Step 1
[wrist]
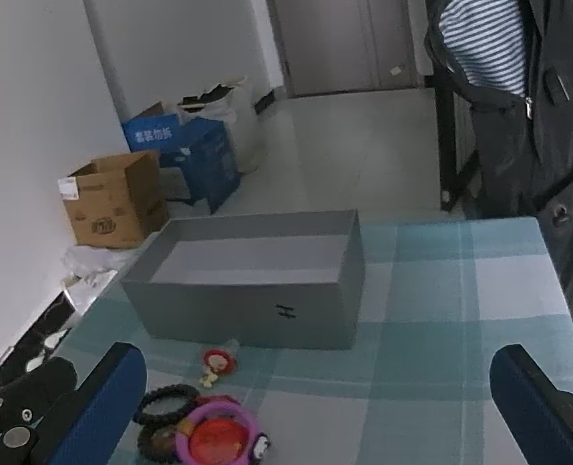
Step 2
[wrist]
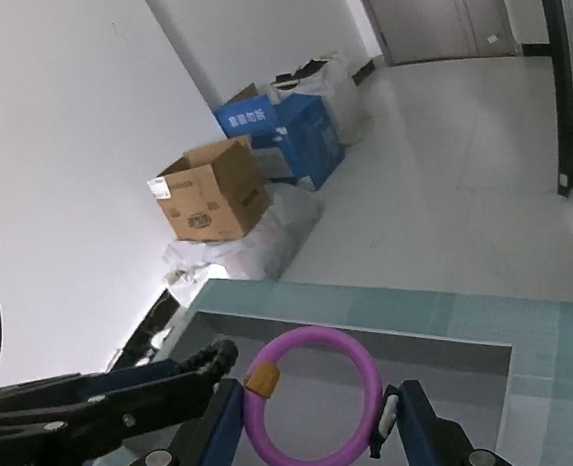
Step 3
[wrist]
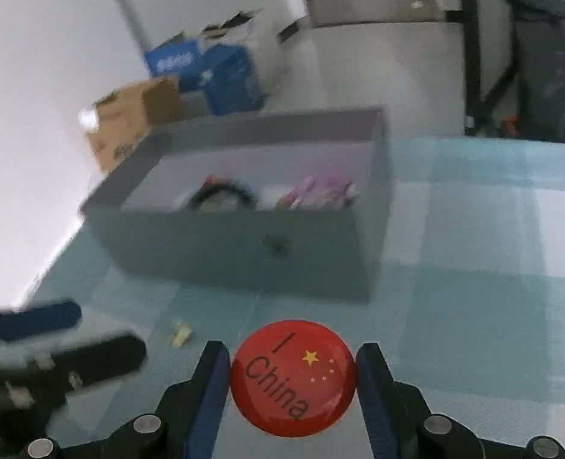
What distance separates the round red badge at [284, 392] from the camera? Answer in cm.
It's 10.9 centimeters away.
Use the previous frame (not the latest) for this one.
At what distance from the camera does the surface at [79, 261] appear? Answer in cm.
About 87.9 centimeters.
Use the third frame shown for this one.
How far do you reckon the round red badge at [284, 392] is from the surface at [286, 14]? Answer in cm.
My estimate is 246.8 centimeters.
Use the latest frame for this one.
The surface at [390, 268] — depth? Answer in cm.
About 19.6 centimeters.
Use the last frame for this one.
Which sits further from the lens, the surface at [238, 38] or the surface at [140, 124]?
That's the surface at [238, 38].
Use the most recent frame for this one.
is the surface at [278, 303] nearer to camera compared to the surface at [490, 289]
No.
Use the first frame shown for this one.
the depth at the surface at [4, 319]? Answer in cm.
91.4 centimeters, roughly.
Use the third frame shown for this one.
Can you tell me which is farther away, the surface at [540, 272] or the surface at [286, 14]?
The surface at [286, 14] is further away.
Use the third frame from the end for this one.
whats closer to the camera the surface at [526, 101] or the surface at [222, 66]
The surface at [526, 101] sits closer.
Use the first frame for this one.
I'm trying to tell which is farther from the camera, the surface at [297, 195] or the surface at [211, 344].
The surface at [297, 195], it's more distant.
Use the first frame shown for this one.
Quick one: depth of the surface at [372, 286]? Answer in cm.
It's 33.8 centimeters away.
